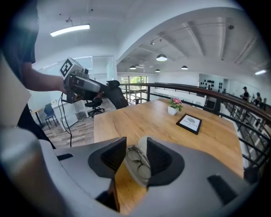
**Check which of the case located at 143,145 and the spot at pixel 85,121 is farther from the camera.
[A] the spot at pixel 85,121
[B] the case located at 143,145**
[A] the spot at pixel 85,121

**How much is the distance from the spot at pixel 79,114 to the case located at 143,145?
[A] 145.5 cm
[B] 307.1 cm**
[B] 307.1 cm

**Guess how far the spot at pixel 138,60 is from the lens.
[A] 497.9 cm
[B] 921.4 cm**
[A] 497.9 cm

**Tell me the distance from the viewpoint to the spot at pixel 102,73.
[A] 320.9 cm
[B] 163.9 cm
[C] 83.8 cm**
[A] 320.9 cm

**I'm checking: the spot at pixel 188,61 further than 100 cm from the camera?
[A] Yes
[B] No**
[A] Yes

